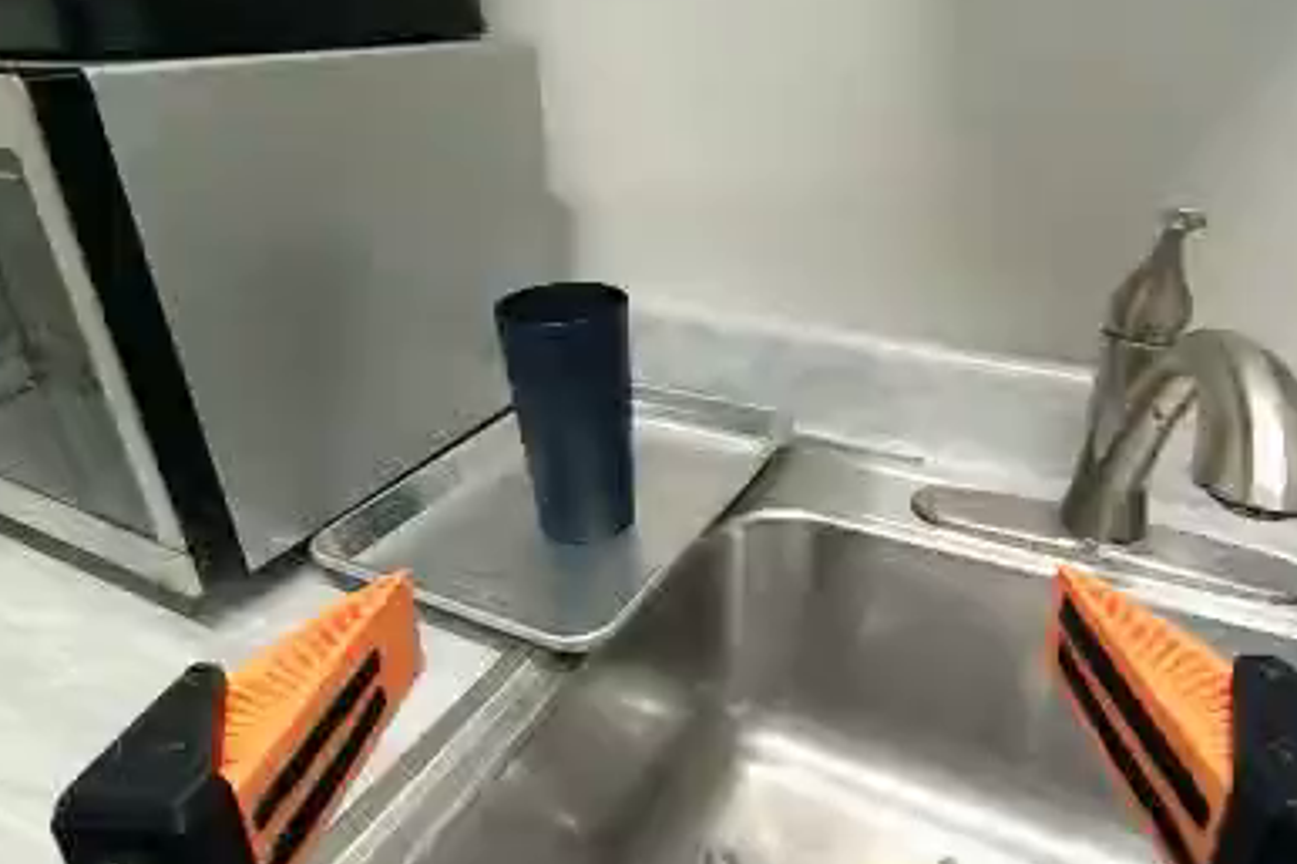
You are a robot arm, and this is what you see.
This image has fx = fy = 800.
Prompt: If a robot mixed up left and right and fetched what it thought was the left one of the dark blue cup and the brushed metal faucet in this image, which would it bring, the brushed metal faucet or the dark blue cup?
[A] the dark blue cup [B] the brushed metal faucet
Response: B

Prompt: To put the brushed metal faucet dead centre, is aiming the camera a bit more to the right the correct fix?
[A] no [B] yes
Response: B

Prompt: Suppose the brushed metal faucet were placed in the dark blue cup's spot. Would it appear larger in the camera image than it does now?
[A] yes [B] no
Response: B

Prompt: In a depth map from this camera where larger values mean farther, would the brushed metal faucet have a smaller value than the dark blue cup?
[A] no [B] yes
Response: B

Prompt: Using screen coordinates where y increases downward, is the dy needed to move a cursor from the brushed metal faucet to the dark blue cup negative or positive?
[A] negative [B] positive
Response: A

